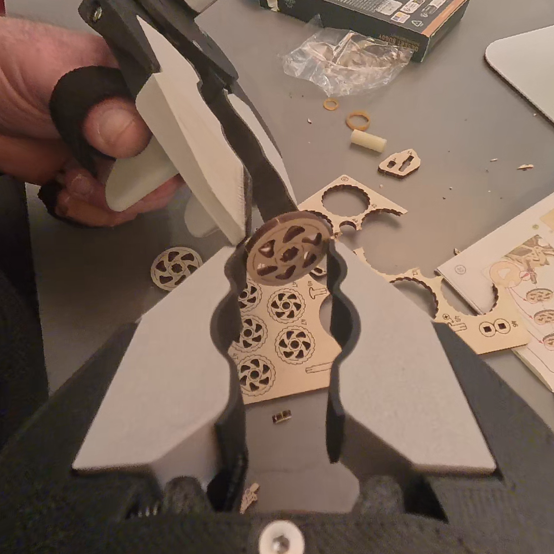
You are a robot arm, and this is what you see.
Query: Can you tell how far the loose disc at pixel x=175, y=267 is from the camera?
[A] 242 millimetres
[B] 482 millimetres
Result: A
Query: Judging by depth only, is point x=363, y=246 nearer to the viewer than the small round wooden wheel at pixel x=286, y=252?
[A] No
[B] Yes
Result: A
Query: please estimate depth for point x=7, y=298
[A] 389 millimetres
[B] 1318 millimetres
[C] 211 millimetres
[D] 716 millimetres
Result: C
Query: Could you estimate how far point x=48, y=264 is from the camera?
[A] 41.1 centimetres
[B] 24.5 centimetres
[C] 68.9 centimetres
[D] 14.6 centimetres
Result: B
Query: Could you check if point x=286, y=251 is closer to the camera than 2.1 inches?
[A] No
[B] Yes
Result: A
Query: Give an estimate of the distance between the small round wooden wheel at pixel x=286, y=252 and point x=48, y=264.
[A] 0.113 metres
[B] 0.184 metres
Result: B
